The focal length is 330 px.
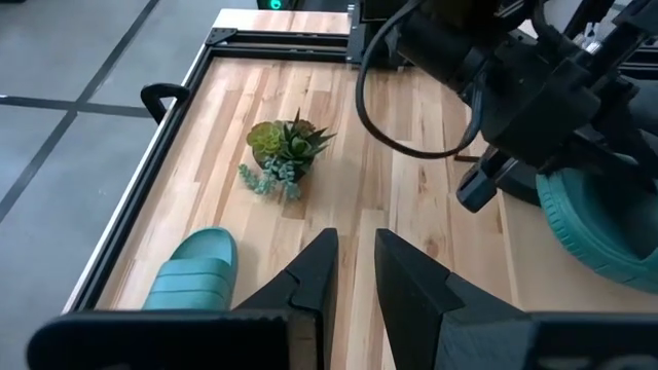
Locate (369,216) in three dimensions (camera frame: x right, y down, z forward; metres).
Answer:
(0.061, 0.046, 0.533)

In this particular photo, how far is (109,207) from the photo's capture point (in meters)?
1.613

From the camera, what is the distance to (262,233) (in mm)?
525

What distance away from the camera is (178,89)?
65.6cm

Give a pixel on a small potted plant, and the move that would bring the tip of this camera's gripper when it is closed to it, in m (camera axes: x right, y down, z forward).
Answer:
(288, 154), offset (-0.075, -0.069, 0.396)

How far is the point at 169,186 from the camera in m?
0.579

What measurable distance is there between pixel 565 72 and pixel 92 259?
61.7 cm

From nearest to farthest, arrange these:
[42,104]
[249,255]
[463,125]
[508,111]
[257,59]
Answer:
[508,111]
[249,255]
[463,125]
[257,59]
[42,104]

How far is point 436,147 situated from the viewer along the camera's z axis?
1.961ft

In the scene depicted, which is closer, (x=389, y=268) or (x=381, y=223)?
(x=389, y=268)

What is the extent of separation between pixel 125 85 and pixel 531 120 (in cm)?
244.7

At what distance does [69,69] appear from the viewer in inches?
87.06

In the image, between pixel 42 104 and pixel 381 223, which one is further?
pixel 42 104

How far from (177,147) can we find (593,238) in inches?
24.62

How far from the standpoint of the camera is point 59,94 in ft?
6.836

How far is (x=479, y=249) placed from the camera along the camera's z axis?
1.628ft

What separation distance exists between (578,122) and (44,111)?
2.650 metres

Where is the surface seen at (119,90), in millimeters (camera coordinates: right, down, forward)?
(-1326, -608, 2068)
